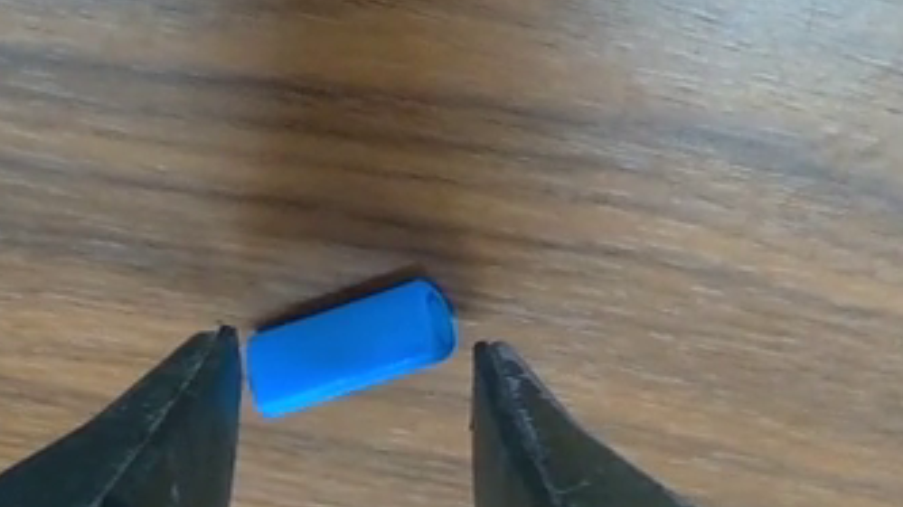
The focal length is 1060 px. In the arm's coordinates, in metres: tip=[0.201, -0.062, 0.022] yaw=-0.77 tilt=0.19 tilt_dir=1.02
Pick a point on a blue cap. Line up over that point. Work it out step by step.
Blue cap: pixel (348, 345)
Spot straight below the gripper: (356, 313)
Error right in the image ~ -0.001 m
Error up in the image ~ -0.004 m
Image right, in the arm's axes = (cos(yaw), sin(yaw)) = (cos(-0.77), sin(-0.77)) = (0.718, -0.696)
Image up, in the arm's axes = (-sin(yaw), cos(yaw)) = (0.696, 0.718)
Move = error right * image right + error up * image up = -0.001 * (0.718, -0.696) + (-0.004) * (0.696, 0.718) = (-0.004, -0.002) m
Goal = tip + move = (0.201, -0.062) + (-0.004, -0.002) = (0.197, -0.064) m
Length of the move = sqrt((-0.004)**2 + (-0.002)**2) = 0.004 m
Already lined up (within 0.02 m)? 0.004 < 0.02, so yes
